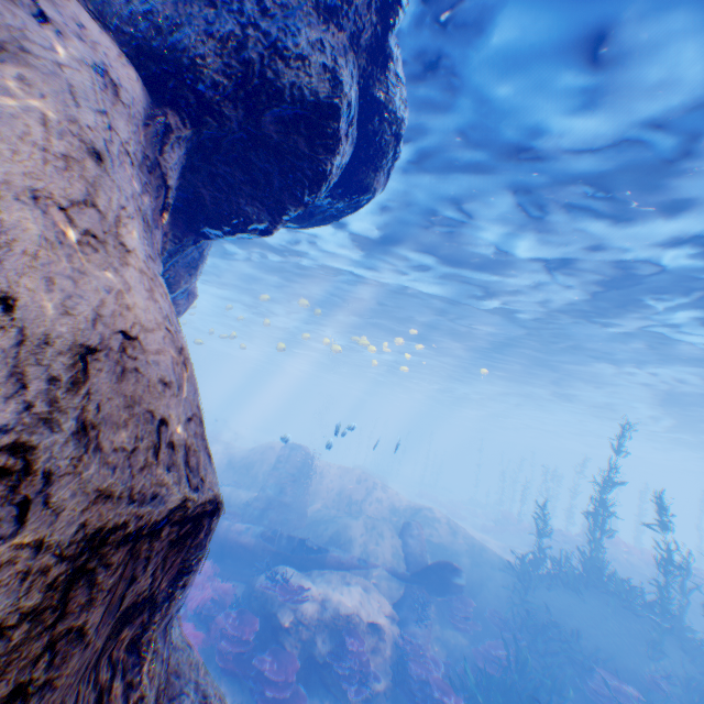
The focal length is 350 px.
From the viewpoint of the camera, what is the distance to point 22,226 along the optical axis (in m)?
1.51

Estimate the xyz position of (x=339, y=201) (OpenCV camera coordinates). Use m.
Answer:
(-0.21, -2.43, 5.71)

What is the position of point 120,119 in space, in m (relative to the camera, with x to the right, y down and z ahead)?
(-1.64, -1.65, 2.49)

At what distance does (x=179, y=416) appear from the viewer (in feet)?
7.29

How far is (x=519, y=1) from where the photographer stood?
5.59 meters

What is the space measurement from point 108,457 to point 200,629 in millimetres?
10887

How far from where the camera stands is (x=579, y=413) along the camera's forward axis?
35031 mm

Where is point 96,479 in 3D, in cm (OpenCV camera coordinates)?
(-105, 52, 144)

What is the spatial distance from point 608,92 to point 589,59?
0.81 m

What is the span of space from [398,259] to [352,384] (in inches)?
2041

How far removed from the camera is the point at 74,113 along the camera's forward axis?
201 centimetres

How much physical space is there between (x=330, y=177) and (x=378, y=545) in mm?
13397

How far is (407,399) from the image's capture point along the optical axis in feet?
215

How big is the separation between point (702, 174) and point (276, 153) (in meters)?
9.20

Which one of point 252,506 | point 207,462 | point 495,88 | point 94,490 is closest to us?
point 94,490

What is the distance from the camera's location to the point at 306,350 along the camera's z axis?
42.9m

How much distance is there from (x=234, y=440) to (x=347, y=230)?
119 feet

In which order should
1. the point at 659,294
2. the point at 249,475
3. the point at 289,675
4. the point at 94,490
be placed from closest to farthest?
1. the point at 94,490
2. the point at 289,675
3. the point at 659,294
4. the point at 249,475

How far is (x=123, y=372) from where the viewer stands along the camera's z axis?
1.81 metres

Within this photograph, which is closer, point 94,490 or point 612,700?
point 94,490

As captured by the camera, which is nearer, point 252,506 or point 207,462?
point 207,462

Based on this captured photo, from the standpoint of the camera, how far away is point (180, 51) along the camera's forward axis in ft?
10.3

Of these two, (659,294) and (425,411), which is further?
(425,411)
